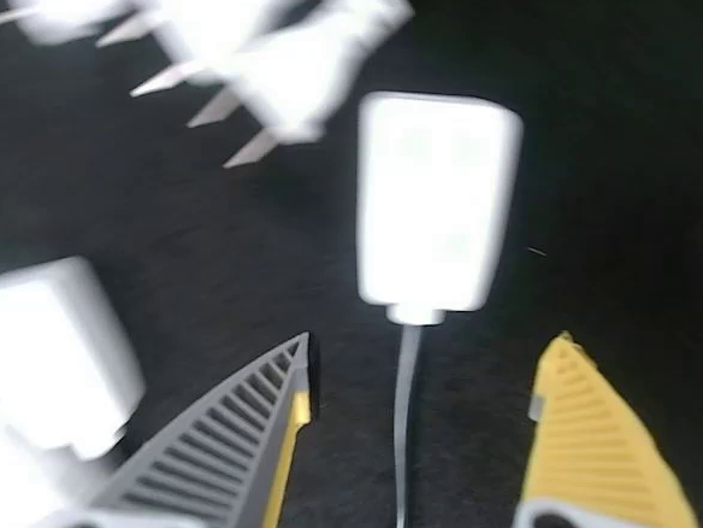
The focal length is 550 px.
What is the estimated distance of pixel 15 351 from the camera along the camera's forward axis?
0.145m

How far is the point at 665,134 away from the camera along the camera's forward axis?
13.6 cm

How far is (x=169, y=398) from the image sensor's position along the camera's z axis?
17.0 centimetres

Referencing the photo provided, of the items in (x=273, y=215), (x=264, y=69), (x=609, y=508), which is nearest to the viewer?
(x=609, y=508)

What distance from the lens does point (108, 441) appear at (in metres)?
0.163

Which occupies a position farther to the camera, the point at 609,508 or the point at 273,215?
the point at 273,215

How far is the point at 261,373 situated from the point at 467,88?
8.4cm

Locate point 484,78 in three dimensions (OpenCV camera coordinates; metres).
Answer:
(0.032, -0.045, 0.134)

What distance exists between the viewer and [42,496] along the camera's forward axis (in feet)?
0.528

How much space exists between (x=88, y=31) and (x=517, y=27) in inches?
4.08

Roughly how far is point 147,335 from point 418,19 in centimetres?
11.5

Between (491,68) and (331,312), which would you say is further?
(331,312)

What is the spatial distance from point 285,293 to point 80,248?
0.060 metres

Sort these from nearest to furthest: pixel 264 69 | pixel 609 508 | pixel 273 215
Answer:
pixel 609 508, pixel 264 69, pixel 273 215

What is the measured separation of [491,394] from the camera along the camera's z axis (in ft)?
0.535

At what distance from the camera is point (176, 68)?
13.7 cm

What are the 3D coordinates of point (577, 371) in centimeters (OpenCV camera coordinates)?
(4.6, 2.2, 11.4)

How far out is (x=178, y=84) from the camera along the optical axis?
13.8 cm

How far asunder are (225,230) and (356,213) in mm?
37

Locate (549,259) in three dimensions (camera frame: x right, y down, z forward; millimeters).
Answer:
(53, -1, 149)

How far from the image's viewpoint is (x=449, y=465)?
0.172 metres

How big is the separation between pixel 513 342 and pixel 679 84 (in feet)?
0.252
